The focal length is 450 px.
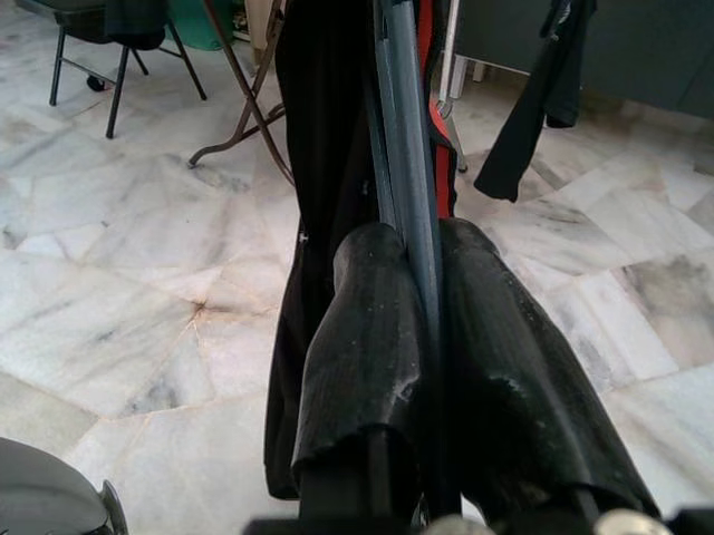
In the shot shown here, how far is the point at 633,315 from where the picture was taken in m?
1.078

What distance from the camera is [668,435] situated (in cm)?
87.1

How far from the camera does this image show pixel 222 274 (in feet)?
4.130

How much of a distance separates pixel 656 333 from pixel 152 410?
45.03 inches

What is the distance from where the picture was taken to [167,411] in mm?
948

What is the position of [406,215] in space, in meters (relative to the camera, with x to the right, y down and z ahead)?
(0.009, -0.008, 0.077)

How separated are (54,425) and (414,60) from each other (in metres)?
1.129

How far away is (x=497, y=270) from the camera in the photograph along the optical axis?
0.235 ft

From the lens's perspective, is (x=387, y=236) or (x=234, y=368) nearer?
(x=387, y=236)

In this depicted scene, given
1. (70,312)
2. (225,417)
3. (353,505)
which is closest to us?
(353,505)

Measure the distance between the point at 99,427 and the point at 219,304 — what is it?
384mm

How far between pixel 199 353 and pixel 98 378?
0.224 meters

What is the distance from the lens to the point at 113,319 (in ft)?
3.807

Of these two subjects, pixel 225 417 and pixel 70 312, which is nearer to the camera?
pixel 225 417

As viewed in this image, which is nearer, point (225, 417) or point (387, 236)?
point (387, 236)

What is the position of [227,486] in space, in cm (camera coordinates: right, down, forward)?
(-24.2, 42.4, 83.6)

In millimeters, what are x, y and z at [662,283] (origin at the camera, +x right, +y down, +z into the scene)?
(791, 60, 1153)

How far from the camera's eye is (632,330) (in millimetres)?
1048

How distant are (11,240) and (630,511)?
1.751 metres

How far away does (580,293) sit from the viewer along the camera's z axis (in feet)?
3.770

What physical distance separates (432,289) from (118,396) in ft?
3.601

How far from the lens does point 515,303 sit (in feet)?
0.213

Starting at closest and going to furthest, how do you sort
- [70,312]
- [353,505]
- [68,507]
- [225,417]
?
[353,505], [68,507], [225,417], [70,312]
